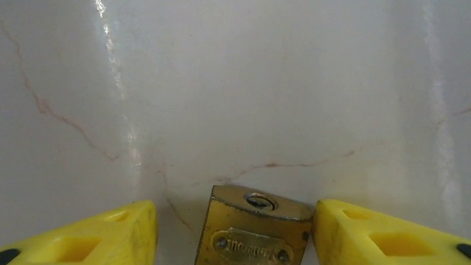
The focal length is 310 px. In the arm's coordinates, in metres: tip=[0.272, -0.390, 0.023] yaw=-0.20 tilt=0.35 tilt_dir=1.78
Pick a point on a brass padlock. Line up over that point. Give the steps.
Brass padlock: pixel (255, 235)
Going straight down, the gripper lands at: (236, 216)
Offset right in the picture ≈ 0.007 m
Offset up in the picture ≈ 0.000 m
Picture right, in the arm's axes = (cos(yaw), sin(yaw)) = (cos(-0.20), sin(-0.20)) = (0.980, -0.199)
Picture up, in the arm's axes = (-sin(yaw), cos(yaw)) = (0.199, 0.980)
Move = offset right × picture right + offset up × picture up = 0.007 × (0.980, -0.199) + 0.000 × (0.199, 0.980) = (0.007, -0.001) m
Target = tip + move = (0.272, -0.390) + (0.007, -0.001) = (0.279, -0.391) m
Distance to move = √(0.007² + (-0.001)²) = 0.007 m
Lined up already (within 0.02 m)? 0.007 < 0.02, so yes
